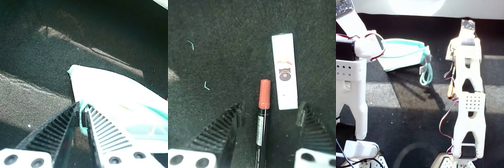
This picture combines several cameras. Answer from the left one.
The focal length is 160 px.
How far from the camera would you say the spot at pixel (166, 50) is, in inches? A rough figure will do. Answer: about 14 in
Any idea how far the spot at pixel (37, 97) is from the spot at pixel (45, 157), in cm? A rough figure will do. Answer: about 24 cm
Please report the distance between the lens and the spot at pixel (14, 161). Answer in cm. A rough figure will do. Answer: about 7 cm
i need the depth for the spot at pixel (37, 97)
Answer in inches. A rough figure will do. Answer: about 12 in
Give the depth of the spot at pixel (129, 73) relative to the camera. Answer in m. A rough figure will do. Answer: about 0.33 m
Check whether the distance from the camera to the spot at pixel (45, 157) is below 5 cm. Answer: nope
